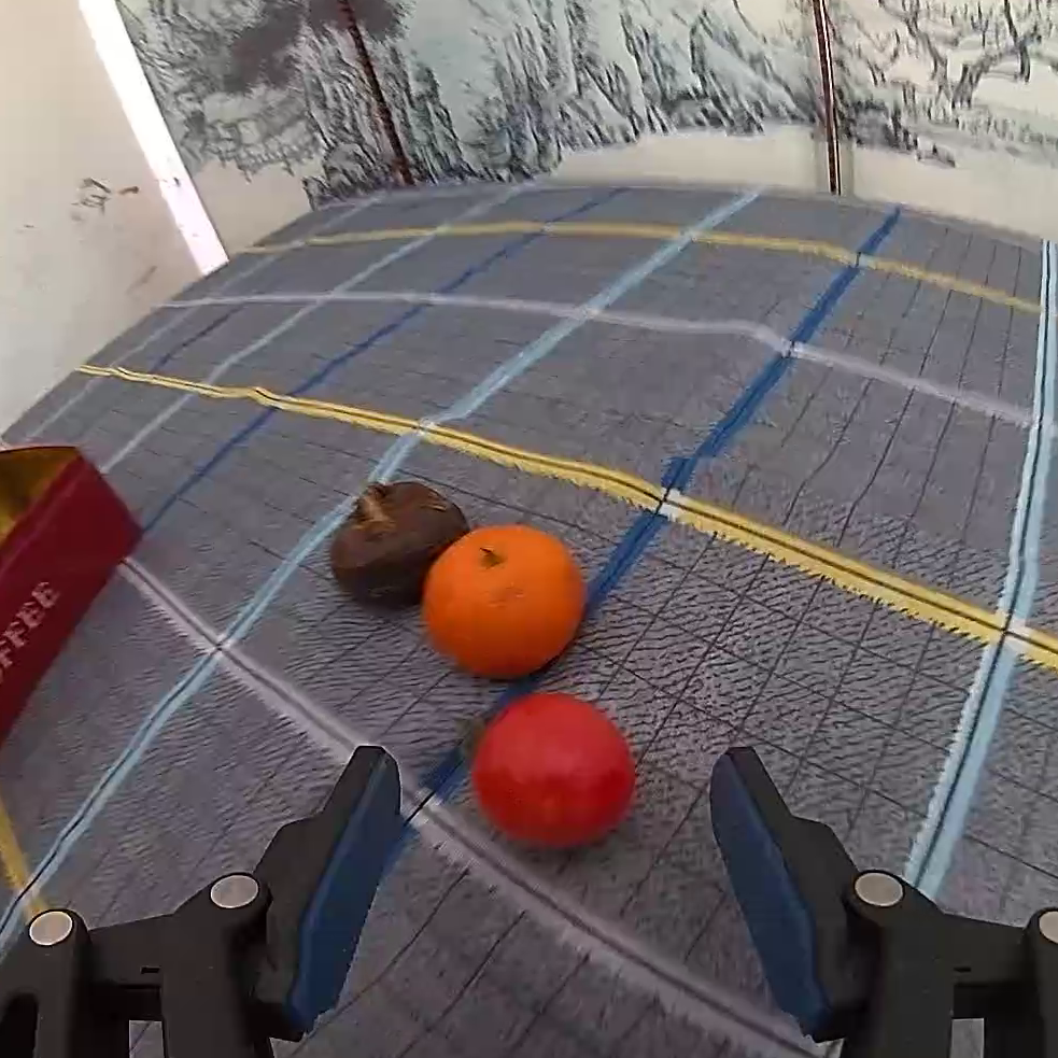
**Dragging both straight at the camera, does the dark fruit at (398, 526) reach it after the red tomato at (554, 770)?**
Yes.

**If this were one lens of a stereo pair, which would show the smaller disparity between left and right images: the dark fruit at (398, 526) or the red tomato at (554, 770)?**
The dark fruit.

